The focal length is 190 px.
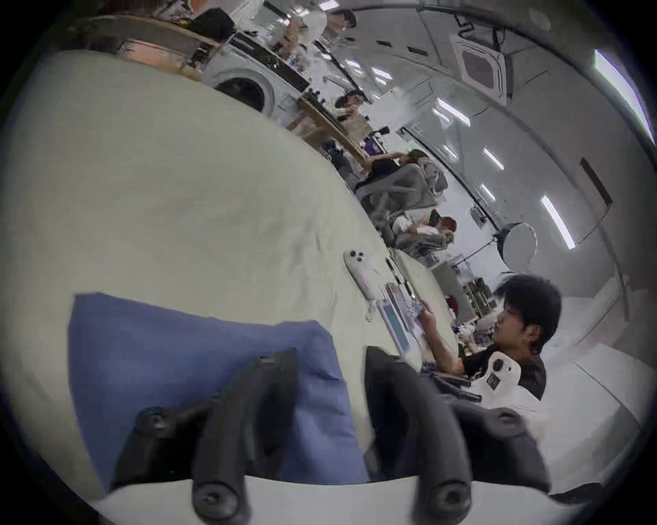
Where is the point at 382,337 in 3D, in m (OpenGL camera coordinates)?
(0.120, -0.168, -0.406)

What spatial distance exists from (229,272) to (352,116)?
1736 mm

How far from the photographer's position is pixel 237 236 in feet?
0.822

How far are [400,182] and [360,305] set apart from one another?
110.8 cm

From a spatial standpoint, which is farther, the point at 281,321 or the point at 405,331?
the point at 405,331

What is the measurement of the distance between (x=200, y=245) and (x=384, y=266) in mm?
604

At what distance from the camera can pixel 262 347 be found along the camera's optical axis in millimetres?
181

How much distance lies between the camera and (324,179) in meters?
0.757

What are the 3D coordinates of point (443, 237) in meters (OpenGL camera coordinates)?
(1.172, 0.264, -1.763)

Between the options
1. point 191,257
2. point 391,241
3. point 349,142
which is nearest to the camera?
point 191,257

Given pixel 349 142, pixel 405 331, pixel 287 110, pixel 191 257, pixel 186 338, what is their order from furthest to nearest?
pixel 349 142 → pixel 287 110 → pixel 405 331 → pixel 191 257 → pixel 186 338

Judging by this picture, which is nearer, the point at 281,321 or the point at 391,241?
the point at 281,321

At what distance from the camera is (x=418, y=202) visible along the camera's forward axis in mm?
1300

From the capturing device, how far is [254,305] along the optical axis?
0.216m

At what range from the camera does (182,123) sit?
261 millimetres

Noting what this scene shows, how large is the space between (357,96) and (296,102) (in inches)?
44.26

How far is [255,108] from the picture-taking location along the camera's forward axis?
89.7cm

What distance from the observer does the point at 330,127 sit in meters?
1.163

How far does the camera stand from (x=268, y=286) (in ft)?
0.817

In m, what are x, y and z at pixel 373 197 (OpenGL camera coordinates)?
(0.317, 0.472, -1.323)

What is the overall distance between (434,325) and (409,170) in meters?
0.996

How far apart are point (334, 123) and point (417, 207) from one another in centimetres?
88.8

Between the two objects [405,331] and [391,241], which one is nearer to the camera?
[405,331]
